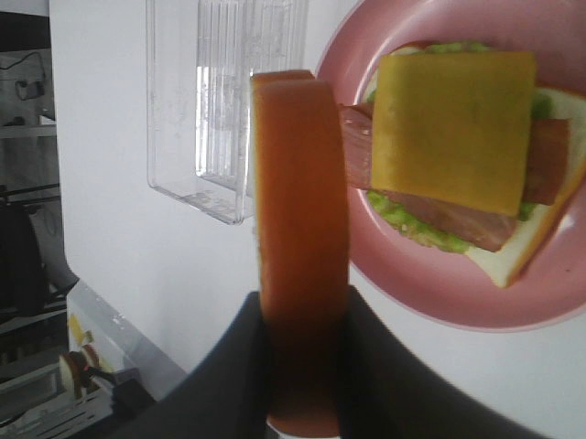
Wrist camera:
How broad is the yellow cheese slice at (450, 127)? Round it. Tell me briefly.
Around 8 cm, I'd say.
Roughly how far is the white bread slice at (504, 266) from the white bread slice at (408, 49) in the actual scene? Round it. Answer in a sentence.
The distance is about 13 cm.
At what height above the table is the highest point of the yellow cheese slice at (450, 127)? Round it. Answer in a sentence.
Its top is 4 cm up.
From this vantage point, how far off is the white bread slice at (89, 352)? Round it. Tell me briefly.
Roughly 133 cm from the viewpoint.
